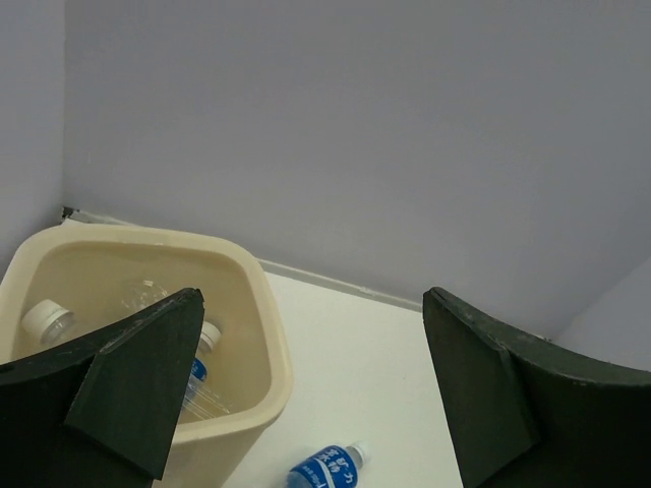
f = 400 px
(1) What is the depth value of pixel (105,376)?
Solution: Pixel (105,376) sits about 0.084 m away.
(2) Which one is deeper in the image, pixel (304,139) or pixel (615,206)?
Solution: The farther one is pixel (615,206).
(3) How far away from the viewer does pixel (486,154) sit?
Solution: About 0.706 m from the camera.
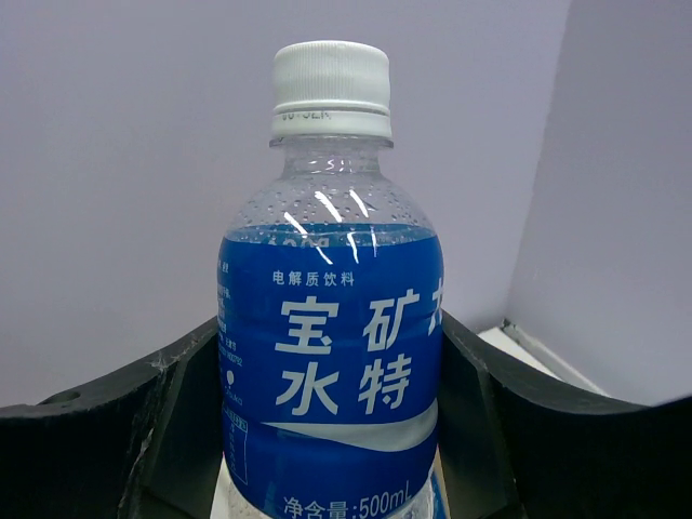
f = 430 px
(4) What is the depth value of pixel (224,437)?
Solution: Pixel (224,437) sits about 0.114 m away.
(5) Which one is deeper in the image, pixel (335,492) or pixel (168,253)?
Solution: The farther one is pixel (168,253).
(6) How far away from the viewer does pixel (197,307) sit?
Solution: About 0.480 m from the camera.
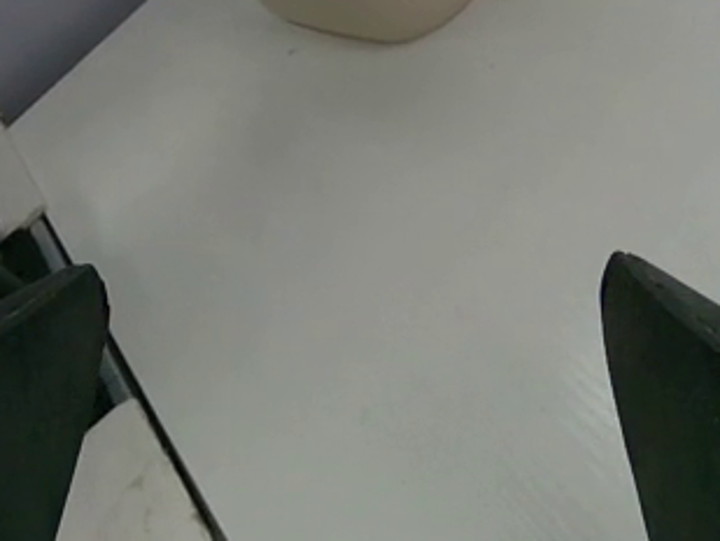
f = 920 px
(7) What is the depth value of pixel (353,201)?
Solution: Pixel (353,201) sits about 0.463 m away.
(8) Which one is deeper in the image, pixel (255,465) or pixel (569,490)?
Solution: The farther one is pixel (255,465).
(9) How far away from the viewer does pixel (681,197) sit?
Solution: About 0.363 m from the camera.
